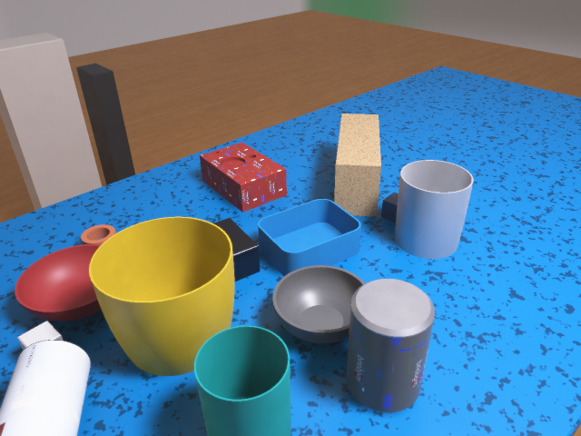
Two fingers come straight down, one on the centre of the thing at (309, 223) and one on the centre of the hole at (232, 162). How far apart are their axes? 214 mm.
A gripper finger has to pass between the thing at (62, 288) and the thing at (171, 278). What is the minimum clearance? 20 mm.
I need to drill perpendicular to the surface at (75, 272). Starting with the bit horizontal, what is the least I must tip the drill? 50°.
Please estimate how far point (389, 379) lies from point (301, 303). 171 mm.
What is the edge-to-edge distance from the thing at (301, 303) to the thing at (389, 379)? 12 mm.
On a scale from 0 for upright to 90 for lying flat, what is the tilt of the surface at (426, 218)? 1°.
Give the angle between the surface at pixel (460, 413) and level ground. 0°.
